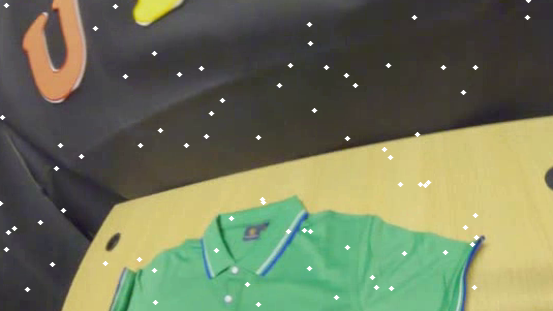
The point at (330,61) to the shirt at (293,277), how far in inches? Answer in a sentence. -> The distance is about 12.2 inches.
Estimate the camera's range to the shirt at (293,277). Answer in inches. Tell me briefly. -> Approximately 13.7 inches.
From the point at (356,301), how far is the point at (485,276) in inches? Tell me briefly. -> Just about 5.1 inches.
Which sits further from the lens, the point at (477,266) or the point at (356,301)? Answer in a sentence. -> The point at (356,301) is deeper.
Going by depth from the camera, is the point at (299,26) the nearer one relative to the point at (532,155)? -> Nope
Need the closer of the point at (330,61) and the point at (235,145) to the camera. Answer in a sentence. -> The nearer one is the point at (330,61).
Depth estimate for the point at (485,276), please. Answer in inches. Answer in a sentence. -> It's 9.1 inches away.
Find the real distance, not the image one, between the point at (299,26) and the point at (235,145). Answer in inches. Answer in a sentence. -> The distance is about 10.2 inches.
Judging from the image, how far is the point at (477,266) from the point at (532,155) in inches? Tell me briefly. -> Around 7.8 inches, point to point.
